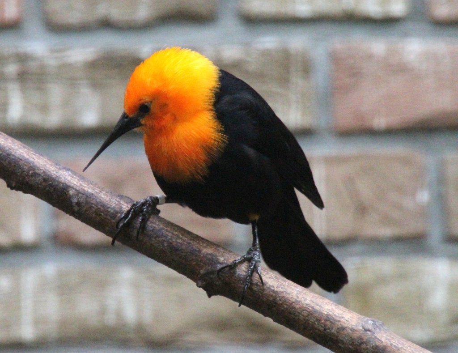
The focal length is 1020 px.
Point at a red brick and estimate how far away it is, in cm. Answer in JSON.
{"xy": [135, 189], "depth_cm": 69.0}
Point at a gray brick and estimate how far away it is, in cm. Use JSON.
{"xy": [369, 196], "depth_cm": 69.3}
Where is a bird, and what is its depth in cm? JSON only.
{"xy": [224, 163], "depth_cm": 59.6}
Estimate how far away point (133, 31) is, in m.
0.686
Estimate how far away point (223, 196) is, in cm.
60.2
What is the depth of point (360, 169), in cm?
68.8
